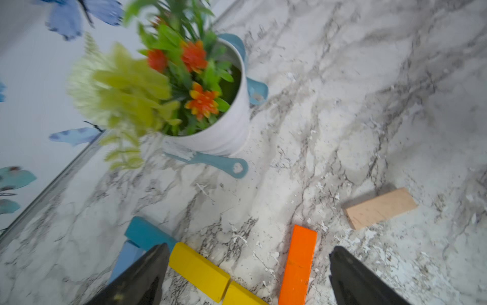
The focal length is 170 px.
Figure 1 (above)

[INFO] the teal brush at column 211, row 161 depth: 28.7 cm.
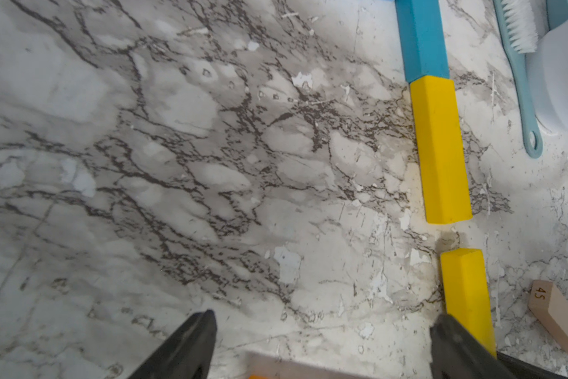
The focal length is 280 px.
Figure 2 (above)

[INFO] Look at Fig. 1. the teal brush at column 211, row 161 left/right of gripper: Left.
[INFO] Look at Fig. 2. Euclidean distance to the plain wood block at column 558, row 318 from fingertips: 24.5 cm.
